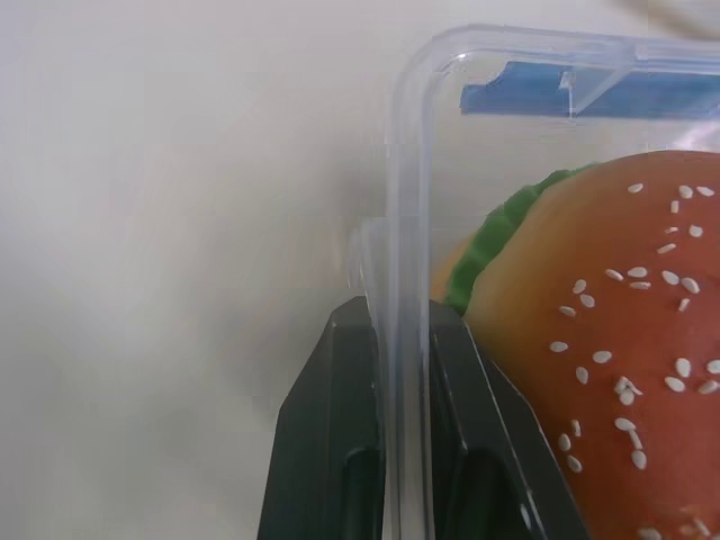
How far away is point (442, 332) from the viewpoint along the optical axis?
7.6 cm

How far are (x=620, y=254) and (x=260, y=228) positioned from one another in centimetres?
9.2

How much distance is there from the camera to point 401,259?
8.8cm

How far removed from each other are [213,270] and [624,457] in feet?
0.343

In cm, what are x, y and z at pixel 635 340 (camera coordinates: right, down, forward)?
(4.0, 1.0, 6.4)

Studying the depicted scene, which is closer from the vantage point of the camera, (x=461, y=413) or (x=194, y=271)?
(x=461, y=413)

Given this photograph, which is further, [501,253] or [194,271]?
[194,271]

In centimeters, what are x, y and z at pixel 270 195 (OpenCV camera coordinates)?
(-2.6, -2.2, 13.1)

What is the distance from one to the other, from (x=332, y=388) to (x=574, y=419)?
36 millimetres

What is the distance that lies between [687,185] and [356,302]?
6.0 centimetres

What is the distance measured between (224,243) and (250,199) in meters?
0.015

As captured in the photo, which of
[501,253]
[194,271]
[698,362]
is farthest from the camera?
[194,271]

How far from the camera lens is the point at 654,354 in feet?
0.206

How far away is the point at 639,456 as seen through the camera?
2.37 inches

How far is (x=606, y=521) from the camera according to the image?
0.061 m

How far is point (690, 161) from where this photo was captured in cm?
7.9

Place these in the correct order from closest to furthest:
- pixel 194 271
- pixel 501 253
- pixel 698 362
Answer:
pixel 698 362 → pixel 501 253 → pixel 194 271

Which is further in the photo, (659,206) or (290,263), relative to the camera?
(290,263)

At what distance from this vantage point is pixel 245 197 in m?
0.130

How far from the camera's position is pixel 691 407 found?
0.061m

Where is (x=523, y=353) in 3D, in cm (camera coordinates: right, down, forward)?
(2.6, 1.3, 7.2)

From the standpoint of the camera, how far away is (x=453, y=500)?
6.2 centimetres

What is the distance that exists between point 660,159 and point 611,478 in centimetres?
5.7
